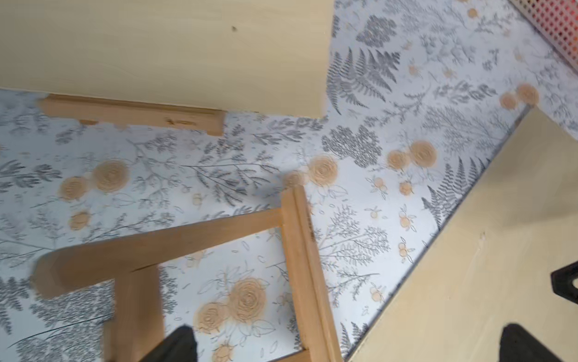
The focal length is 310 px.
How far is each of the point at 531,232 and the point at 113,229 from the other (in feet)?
1.765

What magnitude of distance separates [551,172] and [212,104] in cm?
48.8

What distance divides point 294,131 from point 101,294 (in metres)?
0.280

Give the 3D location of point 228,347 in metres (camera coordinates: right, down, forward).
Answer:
(-0.062, 0.172, 0.376)

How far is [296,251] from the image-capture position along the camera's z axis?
346 mm

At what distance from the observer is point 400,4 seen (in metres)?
0.491

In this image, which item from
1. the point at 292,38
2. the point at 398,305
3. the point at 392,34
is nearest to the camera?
the point at 292,38

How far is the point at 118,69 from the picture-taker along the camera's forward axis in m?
0.366

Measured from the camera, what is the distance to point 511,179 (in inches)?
15.99

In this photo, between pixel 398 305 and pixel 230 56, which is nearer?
pixel 230 56

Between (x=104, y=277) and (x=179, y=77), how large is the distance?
0.776ft

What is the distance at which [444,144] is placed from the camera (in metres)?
0.425

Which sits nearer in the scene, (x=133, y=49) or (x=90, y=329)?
(x=133, y=49)

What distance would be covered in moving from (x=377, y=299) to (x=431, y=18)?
0.430m

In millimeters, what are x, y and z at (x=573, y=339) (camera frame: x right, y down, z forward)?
(364, 192, 352)

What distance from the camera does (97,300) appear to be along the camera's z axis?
1.292 ft

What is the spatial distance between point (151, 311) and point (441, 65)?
0.478 m

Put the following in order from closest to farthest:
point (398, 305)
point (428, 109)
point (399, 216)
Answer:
point (398, 305)
point (399, 216)
point (428, 109)

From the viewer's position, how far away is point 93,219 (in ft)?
1.369

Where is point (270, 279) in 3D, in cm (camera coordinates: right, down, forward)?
(-1.8, 10.9, 39.1)

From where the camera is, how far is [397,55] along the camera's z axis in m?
0.465

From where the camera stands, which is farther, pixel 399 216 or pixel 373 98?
pixel 373 98

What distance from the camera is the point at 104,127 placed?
446 millimetres
